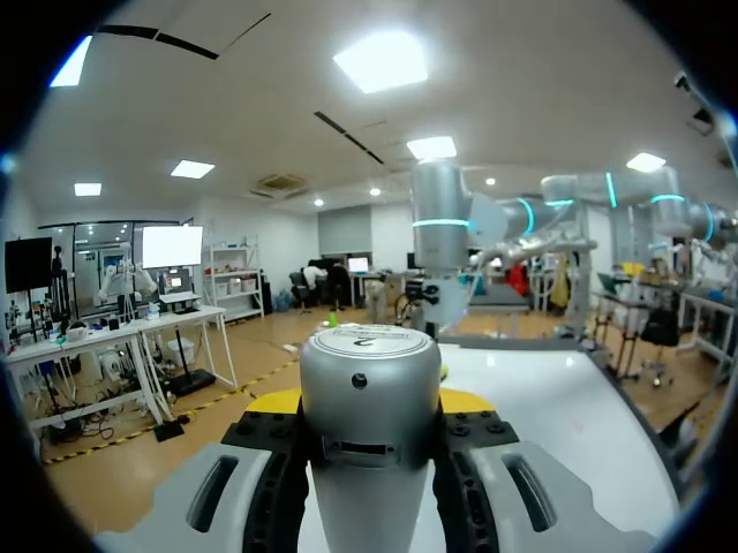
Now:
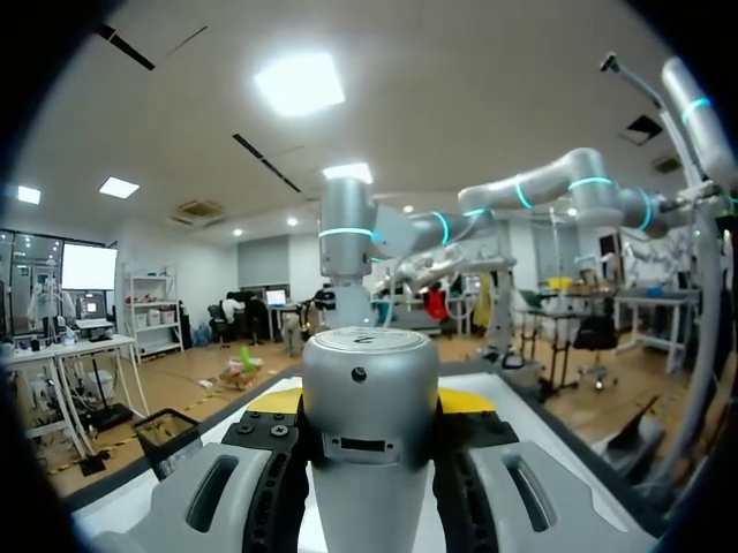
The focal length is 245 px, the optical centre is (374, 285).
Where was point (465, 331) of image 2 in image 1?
[541, 308]
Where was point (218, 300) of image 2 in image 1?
[299, 267]
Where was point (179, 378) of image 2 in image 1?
[260, 343]
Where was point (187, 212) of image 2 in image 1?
[266, 186]
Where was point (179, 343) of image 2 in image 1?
[259, 309]
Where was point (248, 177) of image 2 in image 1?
[330, 151]
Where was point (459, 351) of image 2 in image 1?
[536, 329]
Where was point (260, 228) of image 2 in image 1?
[341, 198]
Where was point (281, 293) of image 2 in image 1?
[364, 260]
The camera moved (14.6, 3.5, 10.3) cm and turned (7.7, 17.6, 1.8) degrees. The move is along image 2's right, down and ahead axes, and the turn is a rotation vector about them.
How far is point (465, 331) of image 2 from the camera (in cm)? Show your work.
In image 1: (541, 308)
Lens distortion: too large to triangulate
Depth by eye ~ 471.9 cm
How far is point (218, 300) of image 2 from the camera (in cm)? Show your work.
In image 1: (299, 267)
Lens distortion: too large to triangulate
Depth by eye ~ 473.9 cm
